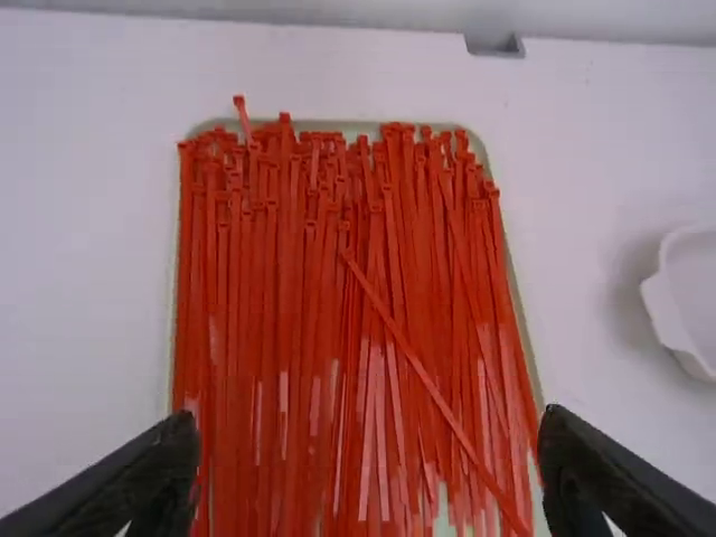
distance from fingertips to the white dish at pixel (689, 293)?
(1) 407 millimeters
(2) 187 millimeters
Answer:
1
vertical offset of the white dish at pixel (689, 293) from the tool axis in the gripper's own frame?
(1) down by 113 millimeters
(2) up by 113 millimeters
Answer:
1
